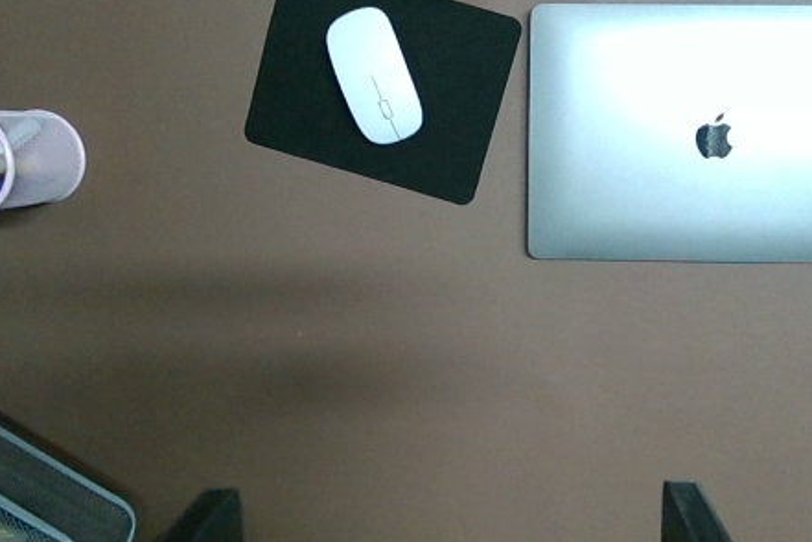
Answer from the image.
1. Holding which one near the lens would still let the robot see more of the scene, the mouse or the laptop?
The mouse.
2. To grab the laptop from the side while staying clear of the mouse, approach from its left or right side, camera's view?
Right.
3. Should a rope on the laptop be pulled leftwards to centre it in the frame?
Yes.
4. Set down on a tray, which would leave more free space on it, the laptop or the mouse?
The mouse.
